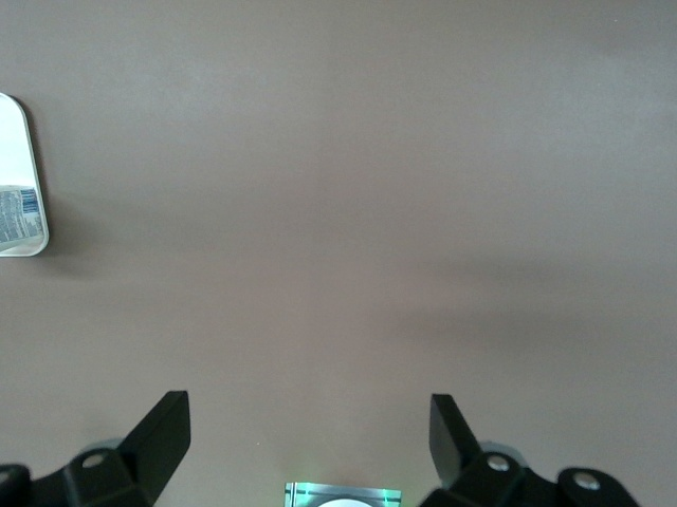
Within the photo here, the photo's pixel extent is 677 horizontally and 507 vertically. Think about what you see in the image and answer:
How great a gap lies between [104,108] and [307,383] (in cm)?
48.5

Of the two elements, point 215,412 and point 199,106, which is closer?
point 199,106

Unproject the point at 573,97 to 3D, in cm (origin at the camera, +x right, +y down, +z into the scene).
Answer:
(30.2, -20.5, 52.6)

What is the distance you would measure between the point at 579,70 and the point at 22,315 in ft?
2.813

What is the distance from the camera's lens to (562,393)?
0.634 m

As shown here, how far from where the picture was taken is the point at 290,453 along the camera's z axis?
0.670 m

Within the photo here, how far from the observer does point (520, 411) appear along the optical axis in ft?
2.111

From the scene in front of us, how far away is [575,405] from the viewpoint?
2.097 ft

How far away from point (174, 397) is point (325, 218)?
442 millimetres

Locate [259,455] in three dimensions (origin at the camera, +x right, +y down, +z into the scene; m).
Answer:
(-0.135, 0.332, 0.672)

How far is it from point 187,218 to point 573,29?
56.0cm

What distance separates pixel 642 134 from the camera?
0.536 metres

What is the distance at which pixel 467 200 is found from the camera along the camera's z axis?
1.842ft

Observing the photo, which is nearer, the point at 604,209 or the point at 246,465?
the point at 604,209

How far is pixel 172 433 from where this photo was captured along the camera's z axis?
134 mm

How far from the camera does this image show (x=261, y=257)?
0.586m

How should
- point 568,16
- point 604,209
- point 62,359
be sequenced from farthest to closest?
point 62,359 → point 604,209 → point 568,16

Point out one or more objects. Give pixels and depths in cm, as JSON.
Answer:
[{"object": "milk", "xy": [18, 216], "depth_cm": 53.7}]
